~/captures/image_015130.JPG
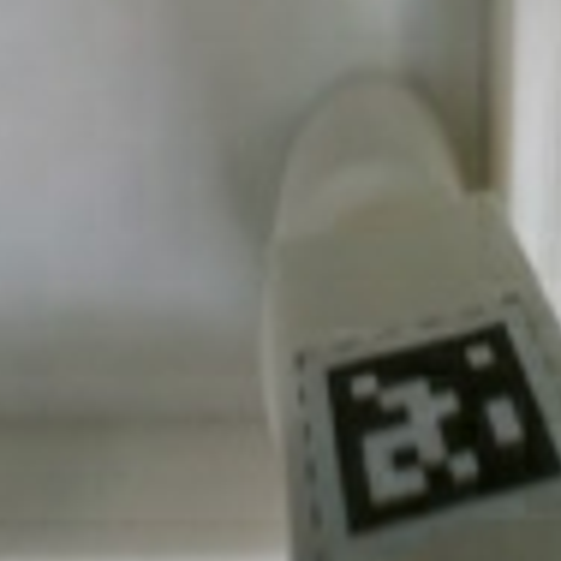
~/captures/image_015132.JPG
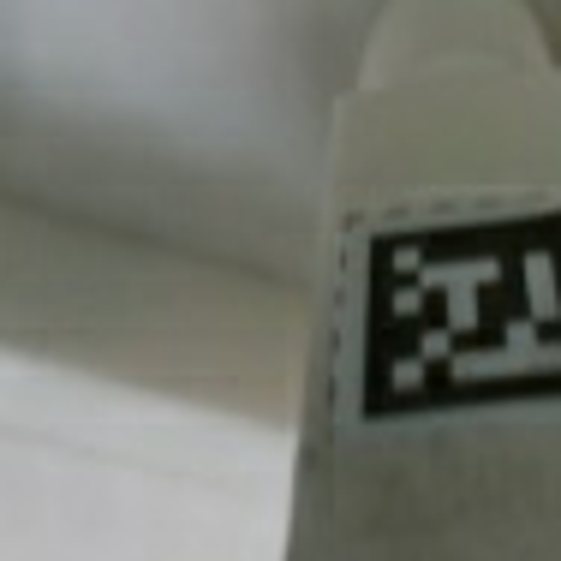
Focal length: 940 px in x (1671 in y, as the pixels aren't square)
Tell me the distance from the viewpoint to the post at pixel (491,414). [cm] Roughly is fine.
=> 8
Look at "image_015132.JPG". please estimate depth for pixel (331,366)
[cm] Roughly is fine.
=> 8
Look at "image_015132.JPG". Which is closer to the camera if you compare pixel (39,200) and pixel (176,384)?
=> pixel (176,384)
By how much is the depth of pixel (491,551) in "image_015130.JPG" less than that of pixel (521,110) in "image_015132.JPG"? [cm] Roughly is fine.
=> 2
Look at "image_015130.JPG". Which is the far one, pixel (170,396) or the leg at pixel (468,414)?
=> pixel (170,396)
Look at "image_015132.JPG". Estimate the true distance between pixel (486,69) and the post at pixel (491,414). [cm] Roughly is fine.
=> 5
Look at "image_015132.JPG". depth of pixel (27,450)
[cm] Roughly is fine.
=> 14
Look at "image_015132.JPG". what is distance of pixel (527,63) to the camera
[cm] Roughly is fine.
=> 13
